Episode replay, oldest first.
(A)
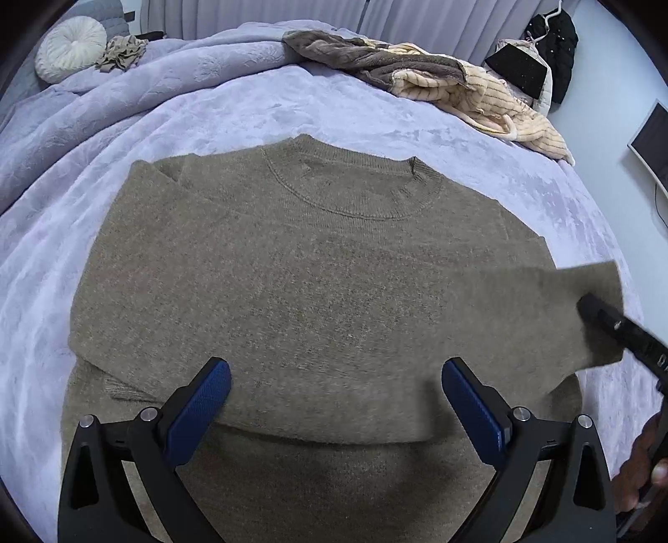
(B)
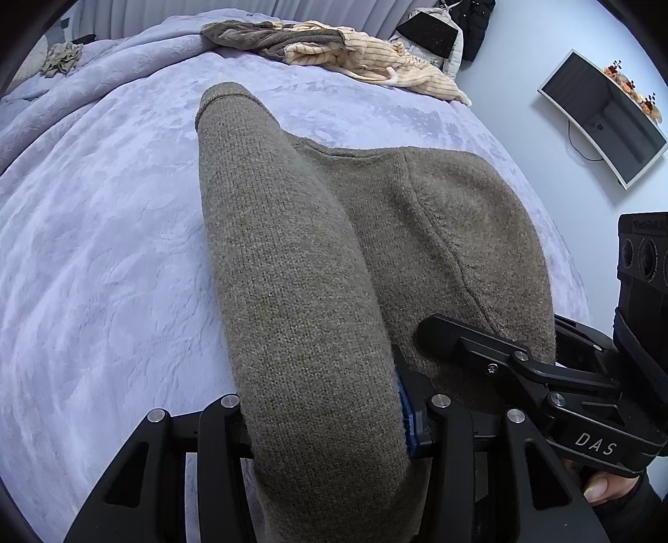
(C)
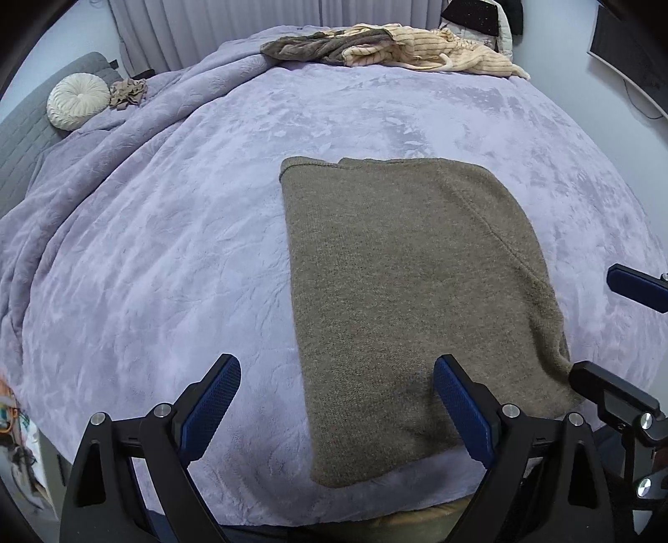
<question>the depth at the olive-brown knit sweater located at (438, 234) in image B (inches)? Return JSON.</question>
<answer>{"answer_in": 4.8}</answer>
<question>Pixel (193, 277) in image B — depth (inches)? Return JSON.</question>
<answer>{"answer_in": 6.7}</answer>
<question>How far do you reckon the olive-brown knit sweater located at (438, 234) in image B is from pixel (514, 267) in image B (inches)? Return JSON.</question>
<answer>{"answer_in": 1.7}</answer>
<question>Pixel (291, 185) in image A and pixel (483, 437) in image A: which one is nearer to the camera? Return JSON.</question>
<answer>{"answer": "pixel (483, 437) in image A"}</answer>
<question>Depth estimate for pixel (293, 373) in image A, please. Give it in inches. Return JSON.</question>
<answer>{"answer_in": 5.0}</answer>
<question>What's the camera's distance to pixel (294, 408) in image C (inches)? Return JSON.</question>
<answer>{"answer_in": 6.3}</answer>
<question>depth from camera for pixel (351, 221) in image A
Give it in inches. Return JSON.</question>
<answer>{"answer_in": 7.5}</answer>
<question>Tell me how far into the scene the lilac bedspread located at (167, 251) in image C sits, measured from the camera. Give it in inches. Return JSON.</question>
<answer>{"answer_in": 9.5}</answer>
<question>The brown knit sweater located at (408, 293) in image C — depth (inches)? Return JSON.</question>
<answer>{"answer_in": 6.0}</answer>
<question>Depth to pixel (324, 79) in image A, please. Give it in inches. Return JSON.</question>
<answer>{"answer_in": 14.1}</answer>
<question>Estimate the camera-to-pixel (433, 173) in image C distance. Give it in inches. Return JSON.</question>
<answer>{"answer_in": 8.7}</answer>
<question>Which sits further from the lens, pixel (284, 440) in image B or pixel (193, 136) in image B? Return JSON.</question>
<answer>{"answer": "pixel (193, 136) in image B"}</answer>
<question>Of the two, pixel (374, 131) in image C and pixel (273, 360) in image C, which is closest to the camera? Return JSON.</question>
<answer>{"answer": "pixel (273, 360) in image C"}</answer>
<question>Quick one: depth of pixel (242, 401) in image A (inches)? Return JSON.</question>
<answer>{"answer_in": 4.5}</answer>
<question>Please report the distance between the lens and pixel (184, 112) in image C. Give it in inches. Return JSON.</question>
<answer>{"answer_in": 16.2}</answer>
